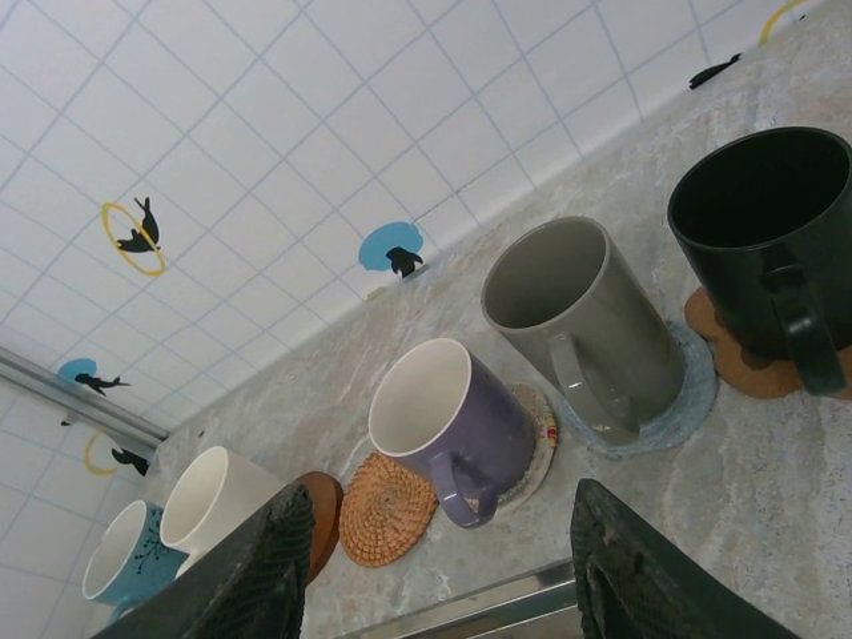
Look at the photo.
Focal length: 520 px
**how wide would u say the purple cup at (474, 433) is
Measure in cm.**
Somewhere near 8.0 cm.

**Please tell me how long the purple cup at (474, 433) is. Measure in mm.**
Around 115 mm, longest side.

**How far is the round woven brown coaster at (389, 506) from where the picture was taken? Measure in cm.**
The depth is 42.2 cm.

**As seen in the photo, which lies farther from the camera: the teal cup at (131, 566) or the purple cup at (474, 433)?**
The teal cup, I'd say.

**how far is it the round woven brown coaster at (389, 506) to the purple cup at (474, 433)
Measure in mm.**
149 mm or so.

